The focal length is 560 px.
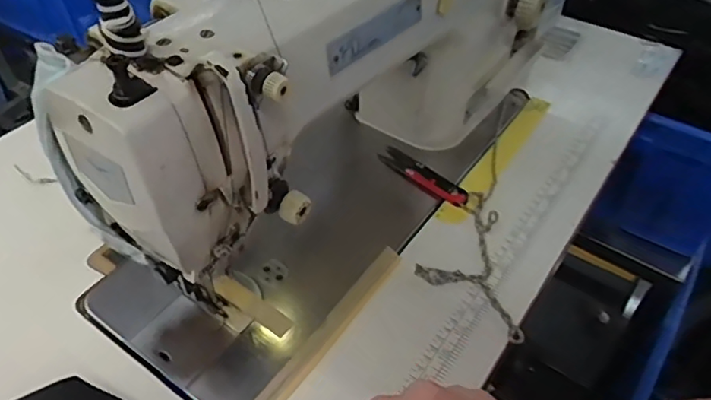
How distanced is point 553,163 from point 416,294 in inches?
9.11

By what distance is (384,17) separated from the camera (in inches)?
15.70

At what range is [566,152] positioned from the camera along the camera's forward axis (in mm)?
609

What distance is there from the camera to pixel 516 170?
572 millimetres

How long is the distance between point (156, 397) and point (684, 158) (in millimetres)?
717

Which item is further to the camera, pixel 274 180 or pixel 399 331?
pixel 399 331

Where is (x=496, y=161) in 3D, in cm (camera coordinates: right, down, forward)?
(14.9, -4.0, 59.6)

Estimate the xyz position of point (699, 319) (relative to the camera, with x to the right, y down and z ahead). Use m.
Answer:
(0.628, 0.217, 1.029)

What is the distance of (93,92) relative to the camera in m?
0.272

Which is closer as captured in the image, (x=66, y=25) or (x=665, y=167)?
(x=665, y=167)

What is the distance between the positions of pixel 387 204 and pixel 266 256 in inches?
8.82

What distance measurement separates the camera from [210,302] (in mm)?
444

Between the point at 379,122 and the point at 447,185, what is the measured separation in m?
0.126

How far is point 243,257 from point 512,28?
39.1 centimetres

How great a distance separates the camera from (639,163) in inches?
31.00

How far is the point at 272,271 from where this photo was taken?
0.479 meters

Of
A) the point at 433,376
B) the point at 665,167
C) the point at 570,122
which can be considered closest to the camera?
the point at 433,376

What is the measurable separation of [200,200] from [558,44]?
621mm

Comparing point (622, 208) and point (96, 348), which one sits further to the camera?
point (622, 208)

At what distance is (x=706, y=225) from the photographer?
0.813 m

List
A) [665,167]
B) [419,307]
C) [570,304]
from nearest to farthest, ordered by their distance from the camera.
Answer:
[419,307]
[665,167]
[570,304]

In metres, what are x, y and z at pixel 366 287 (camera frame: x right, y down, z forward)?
(0.009, 0.071, 0.463)

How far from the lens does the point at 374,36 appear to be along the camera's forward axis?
390 mm
